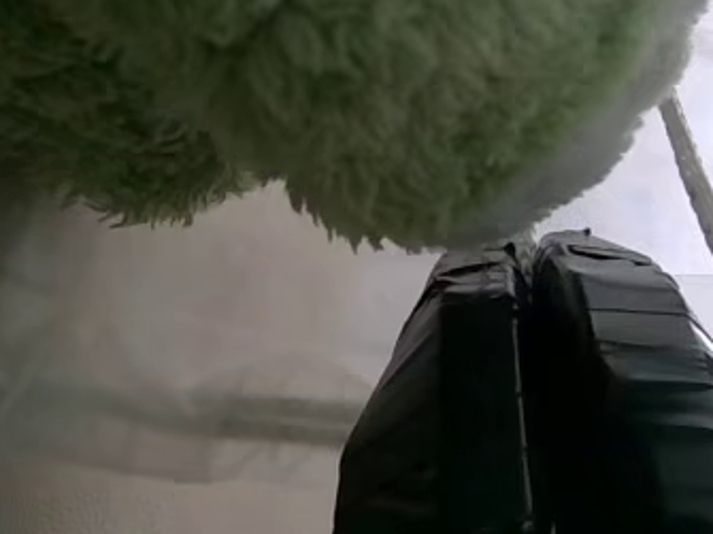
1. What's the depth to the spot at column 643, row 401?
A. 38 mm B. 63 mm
B
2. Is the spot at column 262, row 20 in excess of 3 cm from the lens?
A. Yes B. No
A
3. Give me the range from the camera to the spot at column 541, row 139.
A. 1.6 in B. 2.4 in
B
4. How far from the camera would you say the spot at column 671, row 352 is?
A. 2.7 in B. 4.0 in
A
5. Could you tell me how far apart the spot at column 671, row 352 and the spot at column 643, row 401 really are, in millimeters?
7 mm
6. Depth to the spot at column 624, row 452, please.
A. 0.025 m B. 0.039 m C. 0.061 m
C
